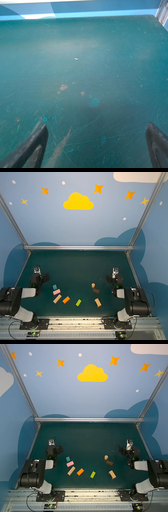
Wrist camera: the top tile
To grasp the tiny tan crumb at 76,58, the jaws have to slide left.
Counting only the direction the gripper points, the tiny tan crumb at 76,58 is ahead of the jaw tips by 0.173 m.
